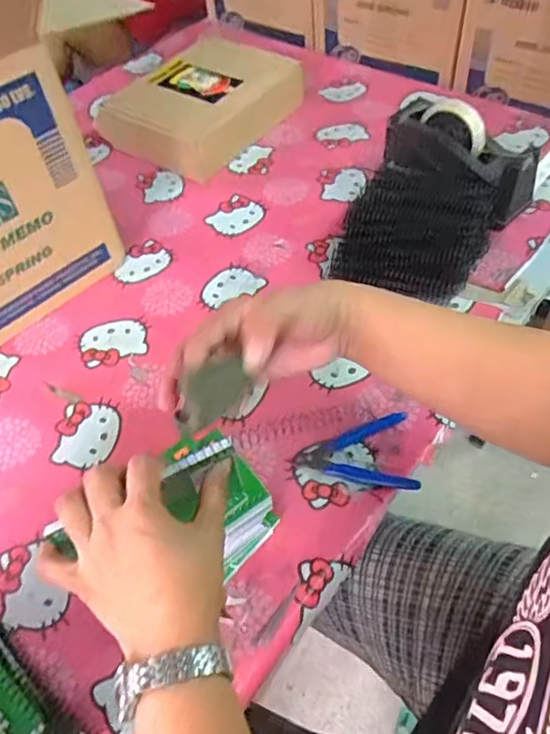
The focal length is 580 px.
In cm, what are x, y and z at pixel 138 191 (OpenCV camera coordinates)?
(-20.6, -26.4, 87.1)

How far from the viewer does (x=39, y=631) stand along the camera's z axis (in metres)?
0.507

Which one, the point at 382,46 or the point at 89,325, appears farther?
the point at 382,46

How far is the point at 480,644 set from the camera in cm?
47.4

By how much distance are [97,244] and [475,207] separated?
0.469 m

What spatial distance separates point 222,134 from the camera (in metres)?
0.884

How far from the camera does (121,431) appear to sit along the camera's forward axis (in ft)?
2.056

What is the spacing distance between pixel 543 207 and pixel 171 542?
68.7cm

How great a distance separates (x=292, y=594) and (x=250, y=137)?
0.710 m

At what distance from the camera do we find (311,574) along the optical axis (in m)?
0.515

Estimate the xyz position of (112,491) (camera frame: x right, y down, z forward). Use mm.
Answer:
(-103, 79, 366)

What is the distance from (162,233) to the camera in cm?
80.4

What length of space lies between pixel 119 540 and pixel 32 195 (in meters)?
0.449

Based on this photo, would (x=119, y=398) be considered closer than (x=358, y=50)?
Yes

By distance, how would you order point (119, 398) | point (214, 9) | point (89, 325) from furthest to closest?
point (214, 9) → point (89, 325) → point (119, 398)

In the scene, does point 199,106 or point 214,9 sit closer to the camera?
point 199,106

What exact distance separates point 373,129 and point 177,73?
332mm

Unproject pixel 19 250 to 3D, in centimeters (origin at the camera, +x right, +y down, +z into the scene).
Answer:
(-29.0, -13.2, 65.5)

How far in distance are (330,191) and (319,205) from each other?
31 millimetres

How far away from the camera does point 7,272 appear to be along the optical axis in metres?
0.662

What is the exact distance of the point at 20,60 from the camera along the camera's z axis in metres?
0.545

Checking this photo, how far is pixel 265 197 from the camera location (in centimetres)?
84.3

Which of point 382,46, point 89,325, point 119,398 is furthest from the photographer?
point 382,46
